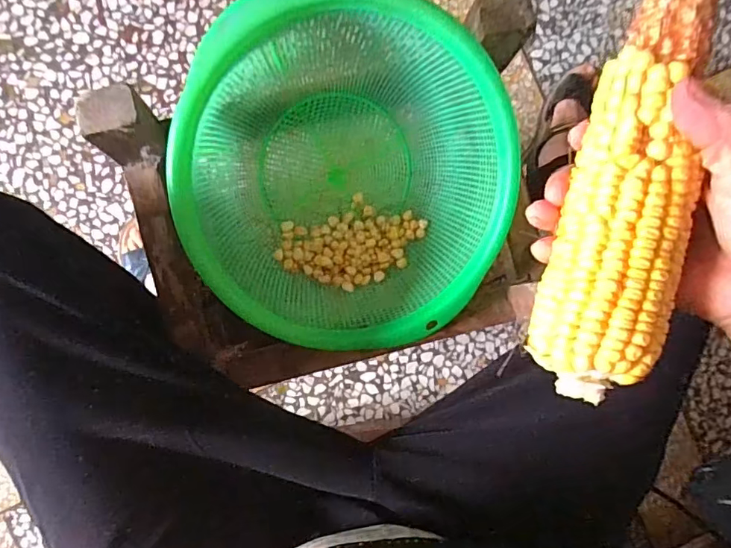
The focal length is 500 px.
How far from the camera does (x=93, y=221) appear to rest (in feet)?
2.49

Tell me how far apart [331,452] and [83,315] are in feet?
0.68

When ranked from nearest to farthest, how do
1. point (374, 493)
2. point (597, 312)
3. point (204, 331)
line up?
point (597, 312) < point (374, 493) < point (204, 331)

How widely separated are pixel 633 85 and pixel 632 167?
0.04 metres

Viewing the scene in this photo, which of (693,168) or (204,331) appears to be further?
(204,331)

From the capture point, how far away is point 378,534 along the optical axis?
0.36 meters

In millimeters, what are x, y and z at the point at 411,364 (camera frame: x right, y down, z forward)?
(72, 148, 812)

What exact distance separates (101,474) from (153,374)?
0.07 m

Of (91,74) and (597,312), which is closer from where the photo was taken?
(597,312)

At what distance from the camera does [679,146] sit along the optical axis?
0.24 meters

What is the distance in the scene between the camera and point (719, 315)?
0.26 meters

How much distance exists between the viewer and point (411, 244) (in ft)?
1.64

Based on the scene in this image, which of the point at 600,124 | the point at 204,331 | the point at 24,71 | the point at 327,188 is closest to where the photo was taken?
the point at 600,124

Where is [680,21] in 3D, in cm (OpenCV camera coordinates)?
(14.0, -11.1, 24.9)

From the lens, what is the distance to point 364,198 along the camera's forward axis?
0.49 m

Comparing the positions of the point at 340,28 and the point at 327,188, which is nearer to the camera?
the point at 340,28

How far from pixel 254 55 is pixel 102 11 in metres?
0.54

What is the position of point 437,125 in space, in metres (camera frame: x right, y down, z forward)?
(0.061, -0.128, 0.462)

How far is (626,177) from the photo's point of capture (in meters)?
0.24

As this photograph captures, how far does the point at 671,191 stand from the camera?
23.9cm

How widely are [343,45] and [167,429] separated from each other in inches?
13.32

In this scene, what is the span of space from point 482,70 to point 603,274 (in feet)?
0.70

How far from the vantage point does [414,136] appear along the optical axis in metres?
0.48
